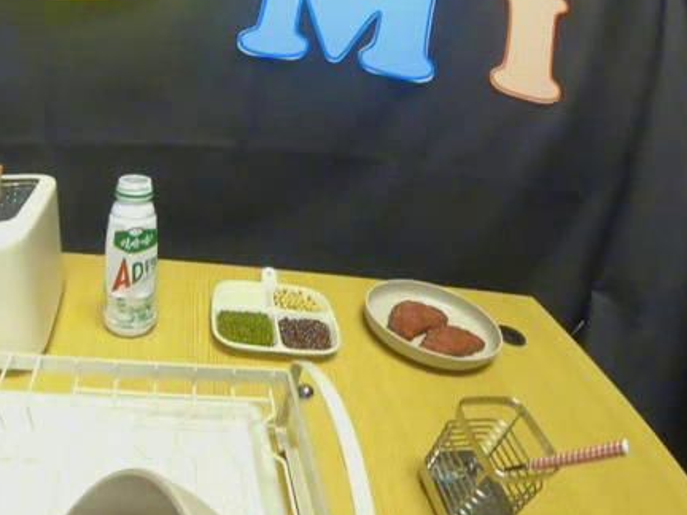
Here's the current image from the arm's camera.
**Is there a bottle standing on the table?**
Yes, a bottle is standing on the left side of the table.

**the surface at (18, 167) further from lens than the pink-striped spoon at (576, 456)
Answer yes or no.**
yes

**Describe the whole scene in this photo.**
A yellow wood-look table holds a white bottle, a divided dish of beans, a plate with two reddish-brown pieces of food, and a metal wire basket with a striped-handled utensil. A white rack sits in the foreground, with part of a pale bowl or cup showing. Behind the table hangs a dark cloth with large colorful letters.

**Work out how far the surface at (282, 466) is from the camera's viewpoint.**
The distance from the camera to the surface at (282, 466) comes out to 0.393 m.

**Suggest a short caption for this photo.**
Food and kitchenware on a table

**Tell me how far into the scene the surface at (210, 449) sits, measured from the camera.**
Judging by eye, the surface at (210, 449) is 0.399 m from the camera.

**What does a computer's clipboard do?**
It temporarily holds copied or cut content so that it can be pasted somewhere else.

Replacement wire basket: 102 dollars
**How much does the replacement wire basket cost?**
The replacement wire basket costs 102 dollars.

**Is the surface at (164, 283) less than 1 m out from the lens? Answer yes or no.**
yes

